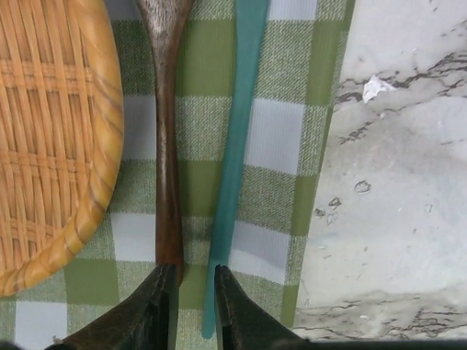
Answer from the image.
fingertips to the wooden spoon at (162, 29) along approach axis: 0.041 metres.
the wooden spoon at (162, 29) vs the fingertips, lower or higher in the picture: Higher.
